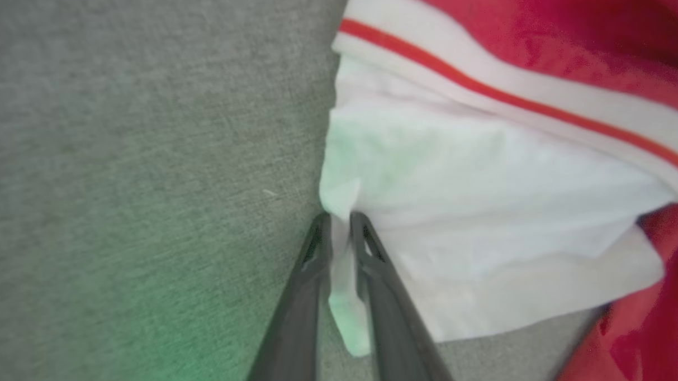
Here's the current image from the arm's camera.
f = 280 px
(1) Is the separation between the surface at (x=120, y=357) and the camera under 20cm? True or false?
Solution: True
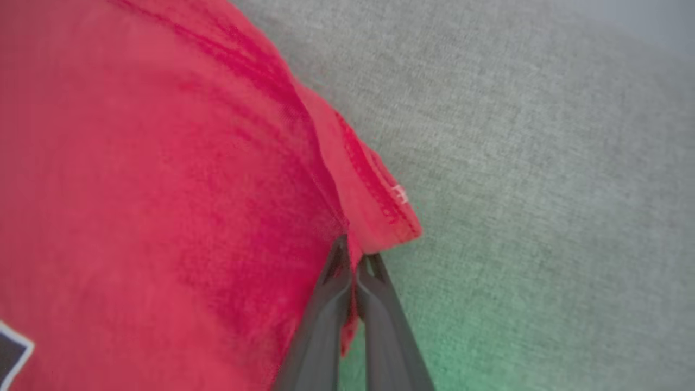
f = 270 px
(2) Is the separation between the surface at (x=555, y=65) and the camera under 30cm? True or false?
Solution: True
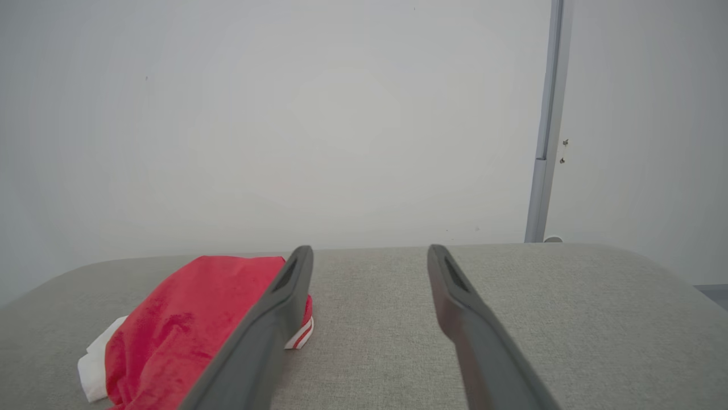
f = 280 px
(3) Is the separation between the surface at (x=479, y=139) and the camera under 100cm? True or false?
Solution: True
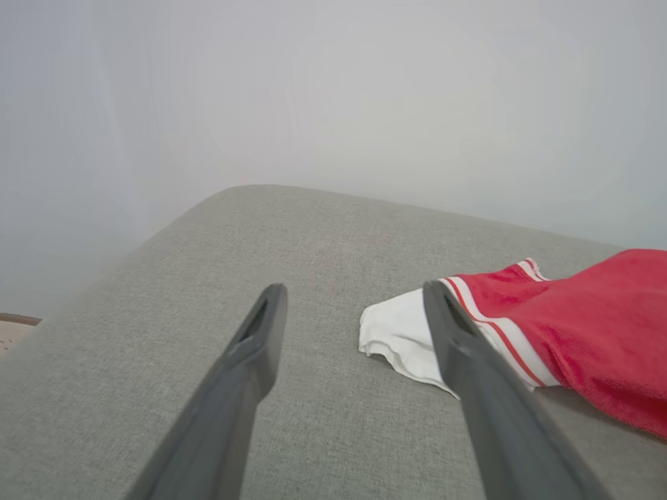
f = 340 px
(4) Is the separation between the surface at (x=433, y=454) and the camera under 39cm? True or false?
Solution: True
